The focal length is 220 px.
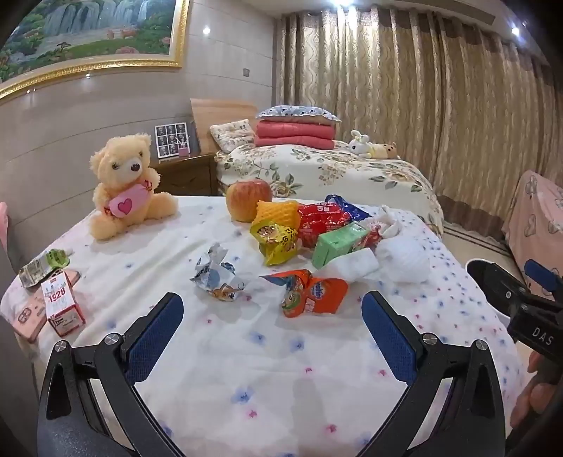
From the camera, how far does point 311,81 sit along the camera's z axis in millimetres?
1877

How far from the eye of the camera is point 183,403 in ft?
0.394

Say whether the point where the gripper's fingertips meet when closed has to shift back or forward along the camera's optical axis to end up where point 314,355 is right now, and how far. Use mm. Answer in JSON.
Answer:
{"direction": "forward", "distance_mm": 38}

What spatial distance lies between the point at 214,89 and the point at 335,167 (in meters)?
1.342

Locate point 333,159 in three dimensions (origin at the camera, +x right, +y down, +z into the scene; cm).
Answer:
(34.1, -39.1, 111.0)

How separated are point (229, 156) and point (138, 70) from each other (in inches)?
38.45

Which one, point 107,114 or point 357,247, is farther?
point 107,114

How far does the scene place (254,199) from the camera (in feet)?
1.241

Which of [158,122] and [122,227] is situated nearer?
[122,227]

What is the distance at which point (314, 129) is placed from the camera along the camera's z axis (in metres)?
1.348

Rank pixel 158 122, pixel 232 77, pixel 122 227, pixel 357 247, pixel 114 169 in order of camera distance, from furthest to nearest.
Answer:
pixel 232 77 > pixel 158 122 > pixel 122 227 > pixel 114 169 > pixel 357 247

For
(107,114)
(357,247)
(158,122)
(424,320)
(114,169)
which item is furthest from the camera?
(158,122)

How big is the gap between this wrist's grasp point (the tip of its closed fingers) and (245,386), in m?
0.093

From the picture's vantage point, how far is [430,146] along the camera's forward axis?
1476mm

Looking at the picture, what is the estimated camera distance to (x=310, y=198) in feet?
3.655

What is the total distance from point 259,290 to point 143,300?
141 millimetres

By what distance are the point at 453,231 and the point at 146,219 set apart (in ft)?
7.089

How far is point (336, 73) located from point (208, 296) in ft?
7.685

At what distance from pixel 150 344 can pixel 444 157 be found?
86.65 inches

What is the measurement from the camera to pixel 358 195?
97.7cm

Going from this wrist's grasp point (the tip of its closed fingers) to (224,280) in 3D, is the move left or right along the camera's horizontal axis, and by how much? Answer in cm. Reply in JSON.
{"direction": "left", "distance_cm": 4.7}

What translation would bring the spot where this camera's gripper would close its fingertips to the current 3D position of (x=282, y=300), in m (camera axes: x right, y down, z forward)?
(0.012, 0.042, 0.102)

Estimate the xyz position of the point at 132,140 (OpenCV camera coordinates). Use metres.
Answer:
(-0.268, -0.176, 0.333)

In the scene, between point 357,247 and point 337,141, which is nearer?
point 357,247

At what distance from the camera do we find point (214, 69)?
1.472m

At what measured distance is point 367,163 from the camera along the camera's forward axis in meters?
1.073

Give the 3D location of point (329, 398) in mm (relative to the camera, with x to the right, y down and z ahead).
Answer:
(46, 132, 129)
